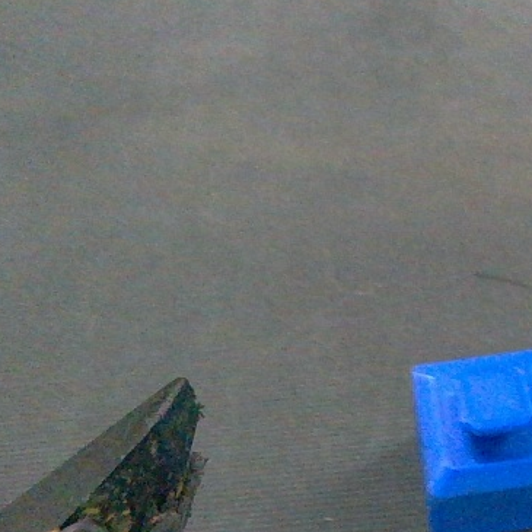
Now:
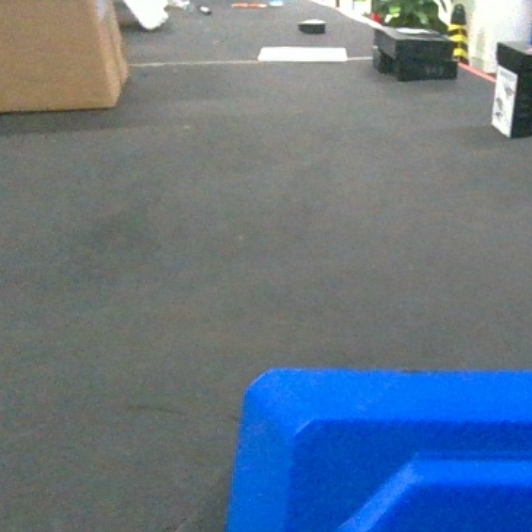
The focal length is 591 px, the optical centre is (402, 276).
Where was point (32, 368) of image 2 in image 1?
[349, 202]
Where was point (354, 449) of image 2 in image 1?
moved
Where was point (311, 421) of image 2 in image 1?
moved
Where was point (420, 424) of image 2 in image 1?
moved
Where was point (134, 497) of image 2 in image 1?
hidden
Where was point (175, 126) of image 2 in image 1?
out of view
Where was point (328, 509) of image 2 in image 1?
moved
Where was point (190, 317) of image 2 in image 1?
[521, 150]
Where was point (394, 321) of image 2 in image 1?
out of view
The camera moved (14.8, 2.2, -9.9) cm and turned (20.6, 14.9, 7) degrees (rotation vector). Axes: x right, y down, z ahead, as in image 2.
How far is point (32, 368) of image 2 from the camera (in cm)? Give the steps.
In image 1: (349, 202)
Lens distortion: small
Without the rotation = (349, 202) rotated by (-20.6, -14.9, -7) degrees = (186, 438)
Disparity in x = 186 - 32 = 154 px
Pixels from centre = 186 - 402 = -216 px
Depth = (focal length × move right - pixels from centre × move ahead) / disparity = (591 × 14.8 - (-216) × (-9.9)) / 154 = (8746.8 - 2138.4) / 154 = 6608.4 / 154 = 42.9 cm
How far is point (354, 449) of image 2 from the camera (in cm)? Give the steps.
In image 1: it moved, so can't triangulate
Estimated depth ≈ 6.2 cm
